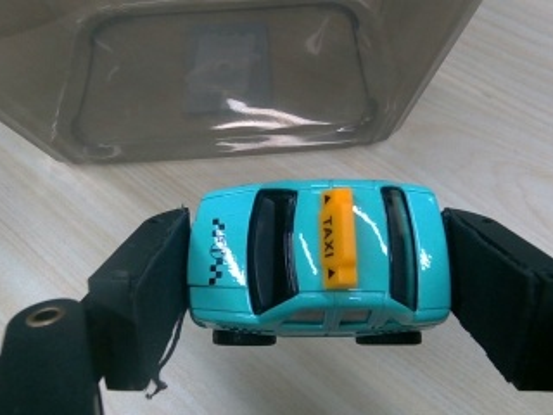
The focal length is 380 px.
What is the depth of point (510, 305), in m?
0.07
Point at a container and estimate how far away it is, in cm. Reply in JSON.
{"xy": [127, 82], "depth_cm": 22.4}
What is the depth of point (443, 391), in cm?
15.6
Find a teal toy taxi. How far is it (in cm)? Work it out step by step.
Position in the image: (320, 256)
Edges: (188, 263), (446, 261)
Span in the image = √((446 − 188)² + (263 − 261)²) = 258 px
Physical span ≈ 5.8 cm
Distance from the camera = focal length × physical span / span in the image = 380 × 5.8 / 258 = 8.5 cm
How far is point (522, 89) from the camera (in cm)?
22.0
